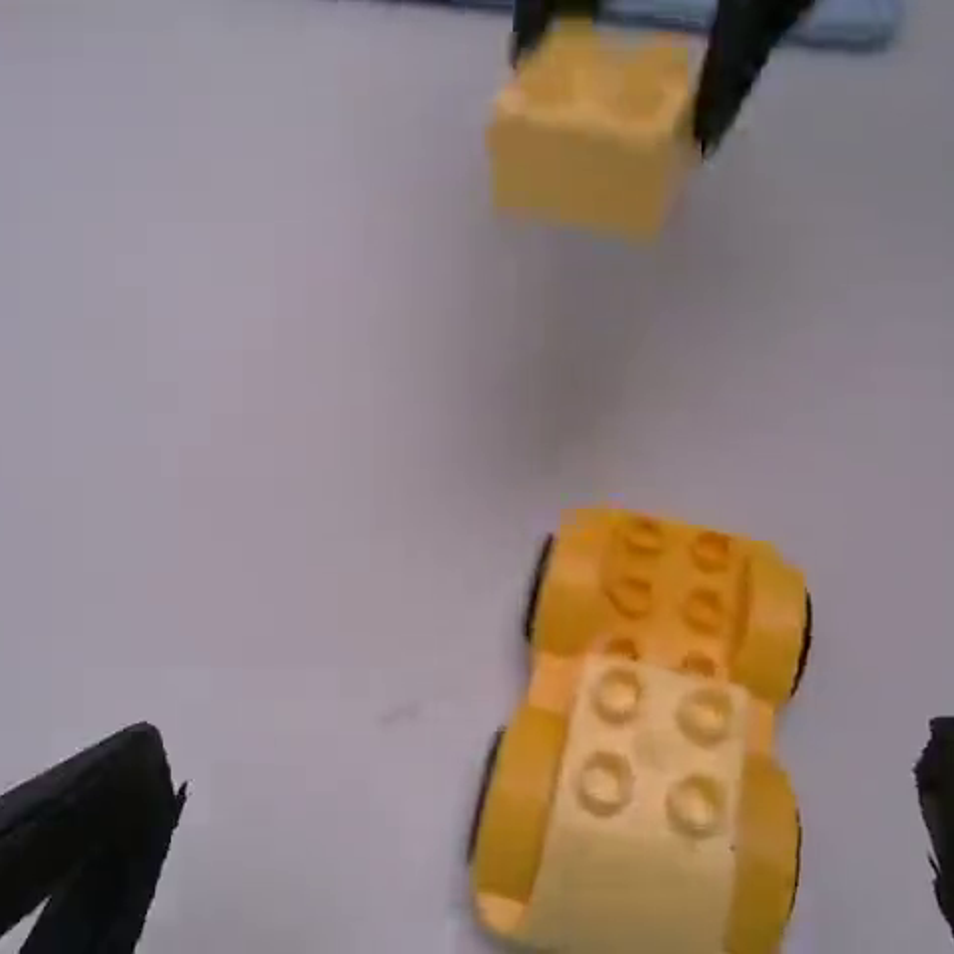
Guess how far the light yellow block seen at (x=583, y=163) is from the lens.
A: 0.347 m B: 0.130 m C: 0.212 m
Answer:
B: 0.130 m
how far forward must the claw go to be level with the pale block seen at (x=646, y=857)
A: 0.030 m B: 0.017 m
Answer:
B: 0.017 m
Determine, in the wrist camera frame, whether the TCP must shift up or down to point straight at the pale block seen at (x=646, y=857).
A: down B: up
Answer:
A: down
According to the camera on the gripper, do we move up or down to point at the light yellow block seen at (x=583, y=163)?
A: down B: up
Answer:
B: up
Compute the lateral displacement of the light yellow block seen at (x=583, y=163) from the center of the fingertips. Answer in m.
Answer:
Right 0.006 m
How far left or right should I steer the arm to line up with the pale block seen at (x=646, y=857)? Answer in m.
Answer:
Right 0.016 m
